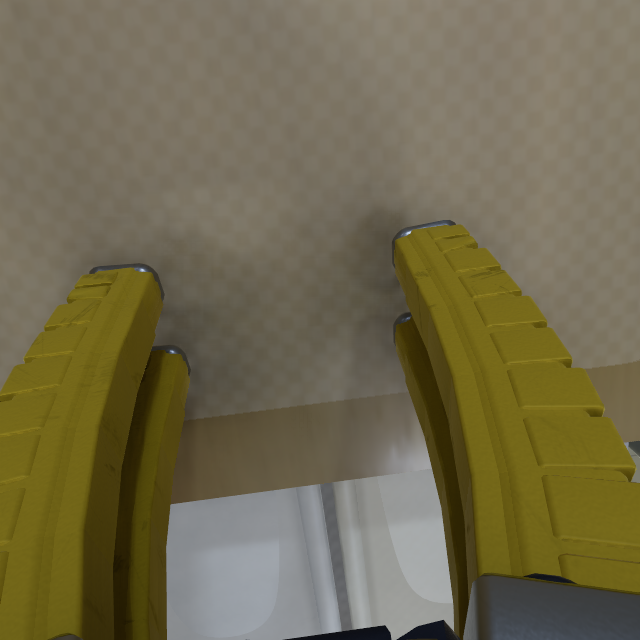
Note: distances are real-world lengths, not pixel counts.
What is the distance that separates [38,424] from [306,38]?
0.13m

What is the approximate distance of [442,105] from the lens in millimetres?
159

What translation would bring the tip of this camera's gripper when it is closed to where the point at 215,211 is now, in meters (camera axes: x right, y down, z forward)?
(-0.026, -0.036, 0.019)

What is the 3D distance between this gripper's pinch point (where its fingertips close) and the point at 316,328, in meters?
0.04

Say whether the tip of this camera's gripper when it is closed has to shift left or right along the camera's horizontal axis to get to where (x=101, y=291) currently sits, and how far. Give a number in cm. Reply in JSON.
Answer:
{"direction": "left", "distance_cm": 4.6}

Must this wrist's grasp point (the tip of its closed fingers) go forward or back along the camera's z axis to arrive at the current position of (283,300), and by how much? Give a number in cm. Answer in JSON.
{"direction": "forward", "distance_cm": 3.0}

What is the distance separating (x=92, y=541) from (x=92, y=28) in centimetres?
15.0

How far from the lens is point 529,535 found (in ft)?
0.20

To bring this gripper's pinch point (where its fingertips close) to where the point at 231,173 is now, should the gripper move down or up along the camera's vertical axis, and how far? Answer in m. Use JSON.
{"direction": "up", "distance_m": 0.048}

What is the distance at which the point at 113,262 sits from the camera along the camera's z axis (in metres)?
0.17

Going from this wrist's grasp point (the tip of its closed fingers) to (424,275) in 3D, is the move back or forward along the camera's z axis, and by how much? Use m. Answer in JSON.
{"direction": "back", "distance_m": 0.031}

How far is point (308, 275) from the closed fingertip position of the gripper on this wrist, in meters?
0.03

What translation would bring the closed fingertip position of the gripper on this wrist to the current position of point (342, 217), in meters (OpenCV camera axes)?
(0.019, -0.035, 0.022)

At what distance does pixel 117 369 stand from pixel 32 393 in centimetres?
1.6

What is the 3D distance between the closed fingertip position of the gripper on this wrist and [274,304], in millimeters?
31

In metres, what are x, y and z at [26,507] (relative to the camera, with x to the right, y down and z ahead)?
(-0.044, 0.028, 0.072)

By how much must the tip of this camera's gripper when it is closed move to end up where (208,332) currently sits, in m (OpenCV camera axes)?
(-0.031, 0.006, 0.032)

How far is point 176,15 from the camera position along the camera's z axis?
0.15 m

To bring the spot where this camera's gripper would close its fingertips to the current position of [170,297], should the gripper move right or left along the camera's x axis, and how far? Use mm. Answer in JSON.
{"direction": "left", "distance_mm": 44}

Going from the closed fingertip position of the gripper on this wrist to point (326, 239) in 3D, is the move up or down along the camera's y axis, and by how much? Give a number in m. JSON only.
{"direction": "up", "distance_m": 0.027}
